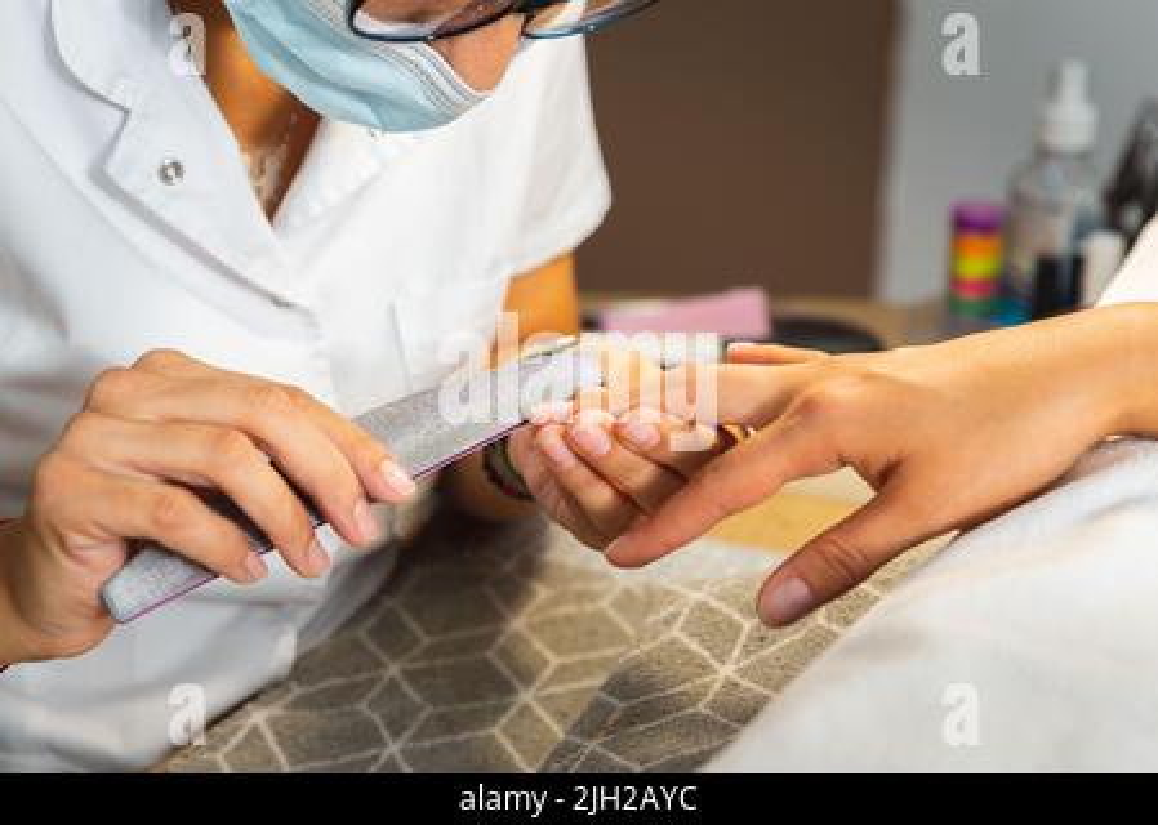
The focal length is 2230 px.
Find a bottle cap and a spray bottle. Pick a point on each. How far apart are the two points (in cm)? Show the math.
Bottle cap: pixel (1069, 112), depth ≈ 118.0 cm
Spray bottle: pixel (1056, 186), depth ≈ 122.7 cm
Difference across the image ≈ 3.5 cm
Depth difference = 122.7 - 118.0 = 4.7 cm
Distance = √(difference across the image² + depth difference²) = √(3.5² + 4.7²) = 5.9 cm
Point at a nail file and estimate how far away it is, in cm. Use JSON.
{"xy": [406, 439], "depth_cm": 70.8}
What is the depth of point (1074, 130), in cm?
118.6
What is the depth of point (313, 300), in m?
0.899
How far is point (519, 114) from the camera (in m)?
1.000
